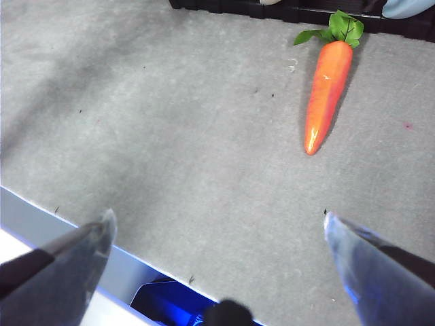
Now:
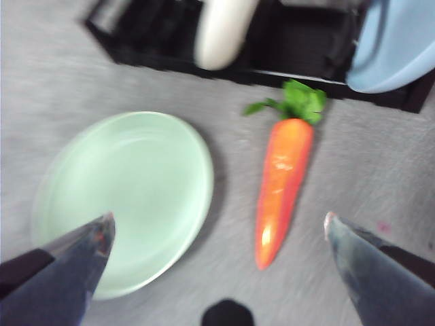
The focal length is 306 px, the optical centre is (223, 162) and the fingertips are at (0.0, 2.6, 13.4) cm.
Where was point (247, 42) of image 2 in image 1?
out of view
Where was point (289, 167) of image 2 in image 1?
[333, 78]
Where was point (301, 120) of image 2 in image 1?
[344, 43]
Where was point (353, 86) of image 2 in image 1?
[385, 12]
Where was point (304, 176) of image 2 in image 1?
[343, 91]
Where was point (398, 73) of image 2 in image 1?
out of view
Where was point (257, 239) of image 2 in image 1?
[306, 133]
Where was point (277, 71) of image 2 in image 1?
[323, 9]
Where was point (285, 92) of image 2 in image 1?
[330, 23]
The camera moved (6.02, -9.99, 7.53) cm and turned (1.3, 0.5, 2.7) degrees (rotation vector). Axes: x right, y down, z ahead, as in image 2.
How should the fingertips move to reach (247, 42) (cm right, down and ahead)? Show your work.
Match in image 1: out of view, so can't triangulate
Depth ≈ 34.8 cm
Right of the camera = (x - centre x) · depth / focal length = (247 - 223) · 34.8 / 306 = 2.7 cm
Down from the camera = (y - centre y) · depth / focal length = (42 - 162) · 34.8 / 306 = -13.6 cm
Offset = (right, down, depth) - fingertips = (2.7, -13.6, 34.8) - (0.0, 2.6, 13.4) = (2.7, -16.2, 21.4) cm
Between the fingers? no
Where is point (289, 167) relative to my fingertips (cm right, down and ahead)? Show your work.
Match in image 1: (333, 78)
Lens distortion: small
Without the rotation = (333, 78) rotated by (-1.3, -0.5, -2.7) degrees = (325, 81)
Disparity in y = 81 - 167 = -86 px
Pixels from centre = 81 - 162 = -81 px
Depth = (focal length · move down - pixels from centre · move ahead) / disparity = (306 · (-9.99) - (-81) · 7.53) / (-86) = (-3056.94 - (-609.93)) / (-86) = -2447.01 / (-86) = 28.5 cm
Right of the camera = (x - centre x) · depth / focal length = (289 - 223) · 28.5 / 306 = 6.1 cm
Down from the camera = (y - centre y) · depth / focal length = (167 - 162) · 28.5 / 306 = 0.5 cm
Offset = (right, down, depth) - fingertips = (6.1, 0.5, 28.5) - (0.0, 2.6, 13.4) = (6.1, -2.1, 15.1) cm
Between the fingers? no
